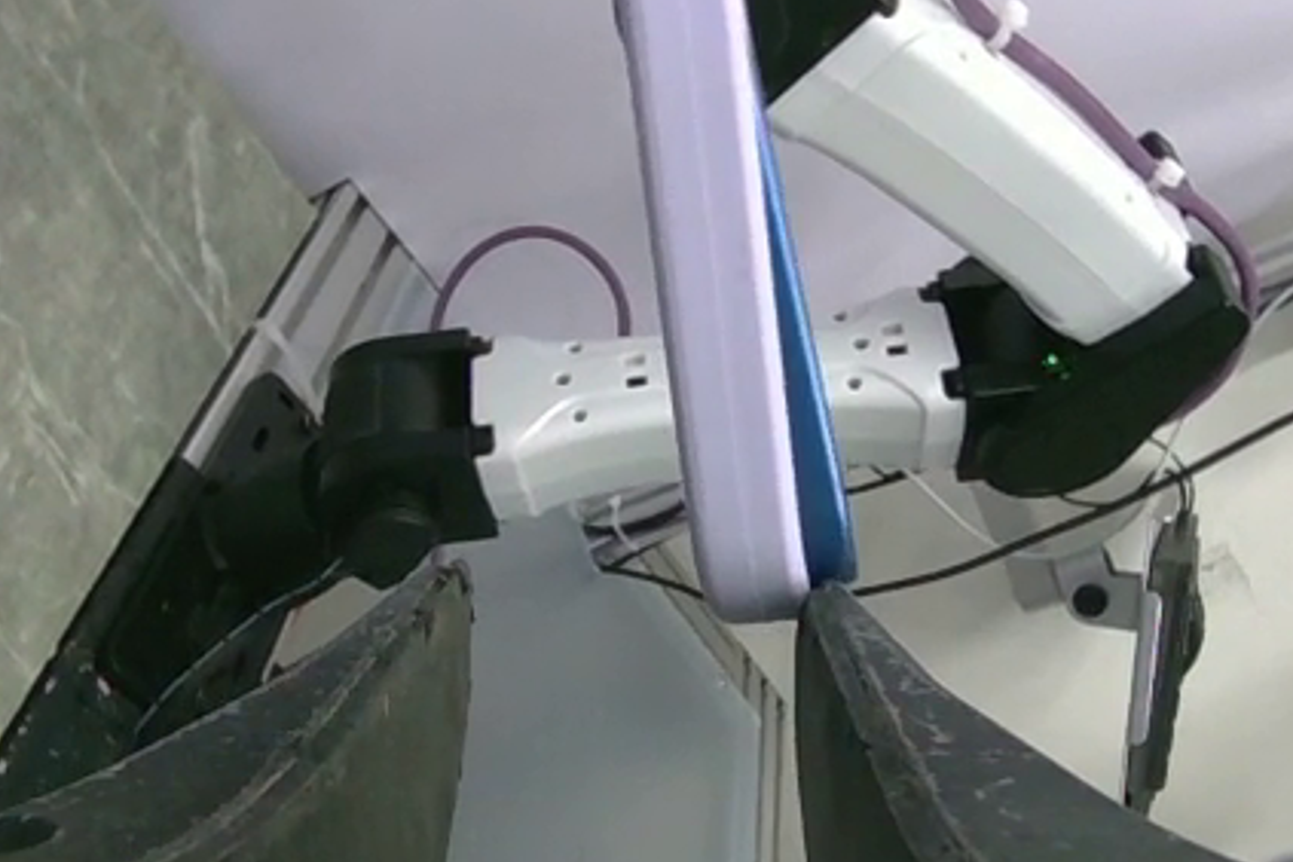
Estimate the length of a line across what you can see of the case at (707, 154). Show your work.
Real span ≈ 1.3 cm
Edge pixels: (642, 164), (763, 146)
Span in pixels = sqrt((763 - 642)^2 + (164 - 146)^2) = 122 px
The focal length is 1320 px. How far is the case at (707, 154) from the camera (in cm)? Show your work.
Distance = focal length * real span / span in pixels = 1320 * 1.3 / 122 = 14.1 cm
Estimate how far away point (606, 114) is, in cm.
76.9
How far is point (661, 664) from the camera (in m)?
0.957
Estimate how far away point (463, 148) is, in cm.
79.3
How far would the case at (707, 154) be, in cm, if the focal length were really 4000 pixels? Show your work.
Distance = focal length * real span / span in pixels = 4000 * 1.3 / 122 = 42.6 cm
